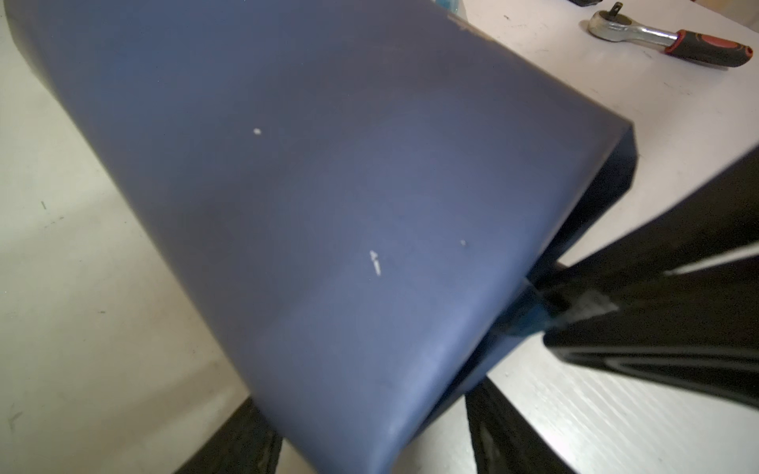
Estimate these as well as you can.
* **depth of the ratchet at (665, 38) (cm):** 26.0
* **gripper lateral delta to the ratchet at (665, 38) (cm):** right by 28.5
* **EE-frame vertical error the ratchet at (665, 38) (cm):** up by 13.3
